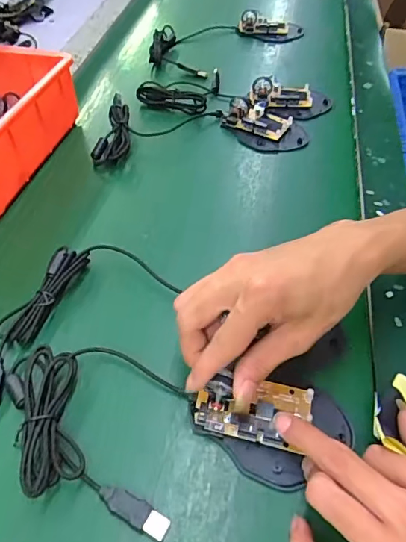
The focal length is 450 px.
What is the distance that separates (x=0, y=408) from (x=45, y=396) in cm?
3.8

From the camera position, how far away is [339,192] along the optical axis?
0.523 m

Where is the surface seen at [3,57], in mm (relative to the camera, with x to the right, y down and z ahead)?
(-242, -259, 521)

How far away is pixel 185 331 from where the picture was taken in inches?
12.13

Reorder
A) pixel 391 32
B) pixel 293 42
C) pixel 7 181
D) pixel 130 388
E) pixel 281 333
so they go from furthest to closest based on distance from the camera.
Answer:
pixel 391 32 → pixel 293 42 → pixel 7 181 → pixel 130 388 → pixel 281 333

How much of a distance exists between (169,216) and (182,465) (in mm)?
282

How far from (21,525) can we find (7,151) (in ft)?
1.069

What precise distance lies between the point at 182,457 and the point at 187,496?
2.4 centimetres

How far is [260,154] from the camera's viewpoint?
0.516 meters

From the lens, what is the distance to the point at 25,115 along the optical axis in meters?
0.448

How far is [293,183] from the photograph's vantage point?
1.701ft

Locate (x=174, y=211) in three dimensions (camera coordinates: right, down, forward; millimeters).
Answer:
(-33, -69, 515)

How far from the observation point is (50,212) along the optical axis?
484mm

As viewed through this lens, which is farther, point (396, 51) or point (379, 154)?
point (396, 51)

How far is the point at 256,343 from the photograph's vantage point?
30.1cm

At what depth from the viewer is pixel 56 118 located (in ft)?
1.641

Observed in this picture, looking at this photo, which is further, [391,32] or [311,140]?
[391,32]

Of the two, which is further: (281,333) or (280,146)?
(280,146)

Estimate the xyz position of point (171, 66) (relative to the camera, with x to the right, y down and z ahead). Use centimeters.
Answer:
(-4.7, -30.3, 64.8)

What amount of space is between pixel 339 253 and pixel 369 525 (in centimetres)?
15.3

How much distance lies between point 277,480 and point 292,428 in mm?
37

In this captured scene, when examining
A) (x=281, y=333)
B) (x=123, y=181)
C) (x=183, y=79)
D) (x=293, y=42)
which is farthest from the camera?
(x=293, y=42)

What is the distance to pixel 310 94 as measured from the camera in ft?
1.905
